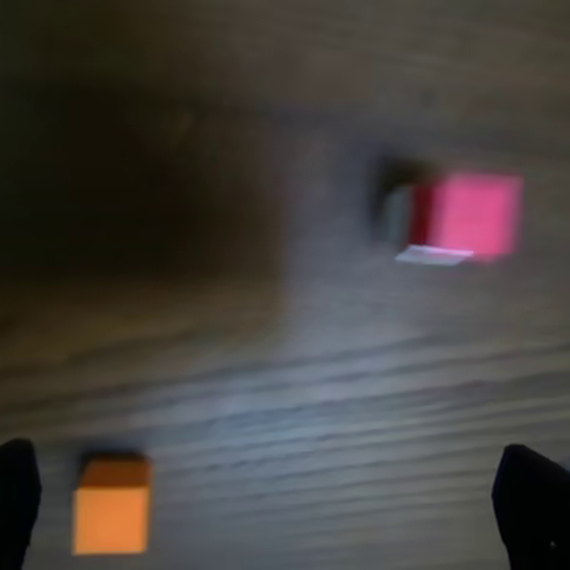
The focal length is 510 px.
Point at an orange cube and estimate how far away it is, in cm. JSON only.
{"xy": [114, 488], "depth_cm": 18.5}
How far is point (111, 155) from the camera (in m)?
0.193
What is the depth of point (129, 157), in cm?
19.4
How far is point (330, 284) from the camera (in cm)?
20.9
